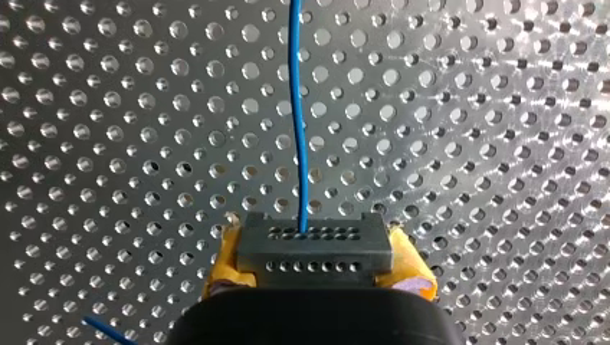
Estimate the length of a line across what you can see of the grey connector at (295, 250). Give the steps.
Real size ≈ 4.3 cm
Endpoints: (236, 250), (390, 250)
Size in the image = 390 − 236 = 154 px
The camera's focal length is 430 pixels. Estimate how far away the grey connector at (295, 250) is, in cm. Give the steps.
Depth = focal length × real size ÷ size in the image = 430 × 4.3 ÷ 154 = 12.0 cm
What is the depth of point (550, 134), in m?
0.253
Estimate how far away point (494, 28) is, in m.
0.237
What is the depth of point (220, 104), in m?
0.253
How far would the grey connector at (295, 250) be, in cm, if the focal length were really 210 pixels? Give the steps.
Depth = focal length × real size ÷ size in the image = 210 × 4.3 ÷ 154 = 5.9 cm
